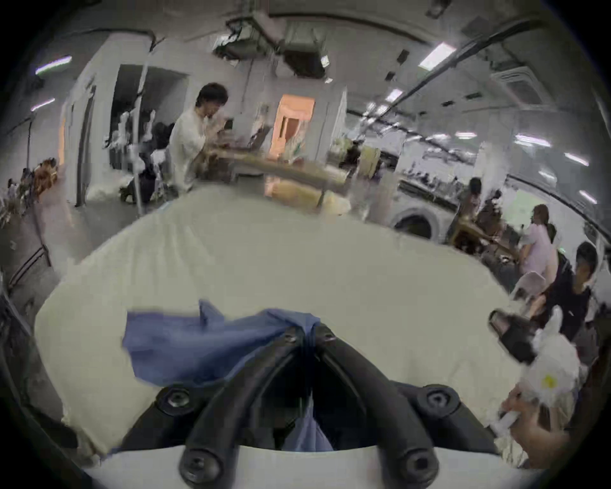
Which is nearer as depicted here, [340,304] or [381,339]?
[381,339]

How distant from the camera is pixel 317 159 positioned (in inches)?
219.63

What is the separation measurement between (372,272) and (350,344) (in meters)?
0.294

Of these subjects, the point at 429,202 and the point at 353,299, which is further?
the point at 429,202

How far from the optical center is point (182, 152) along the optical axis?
1020 mm

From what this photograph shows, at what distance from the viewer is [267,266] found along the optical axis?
1.586ft

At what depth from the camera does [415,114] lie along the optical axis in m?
5.256

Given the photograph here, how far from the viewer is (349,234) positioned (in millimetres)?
796

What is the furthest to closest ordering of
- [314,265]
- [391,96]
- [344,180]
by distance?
[391,96], [344,180], [314,265]

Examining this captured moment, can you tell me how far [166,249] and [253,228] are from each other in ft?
1.005

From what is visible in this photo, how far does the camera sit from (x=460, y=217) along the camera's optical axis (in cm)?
119.7

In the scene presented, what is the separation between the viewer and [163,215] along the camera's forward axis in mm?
558

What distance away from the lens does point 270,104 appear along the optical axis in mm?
4701

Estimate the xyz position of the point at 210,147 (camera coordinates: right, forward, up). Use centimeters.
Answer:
(-64.2, 100.3, 65.9)

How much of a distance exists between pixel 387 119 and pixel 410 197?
6.943 meters

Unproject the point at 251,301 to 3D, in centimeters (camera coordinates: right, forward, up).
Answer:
(-11.9, 37.4, -12.3)

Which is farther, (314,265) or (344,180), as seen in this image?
(344,180)

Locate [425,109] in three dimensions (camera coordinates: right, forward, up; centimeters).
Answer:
(495.3, 499.1, 557.1)

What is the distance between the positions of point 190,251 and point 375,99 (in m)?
8.105

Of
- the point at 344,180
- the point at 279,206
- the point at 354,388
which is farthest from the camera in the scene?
the point at 344,180

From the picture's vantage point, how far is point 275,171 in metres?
0.974

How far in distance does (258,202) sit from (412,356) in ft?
2.827

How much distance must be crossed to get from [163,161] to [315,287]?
5.723 ft
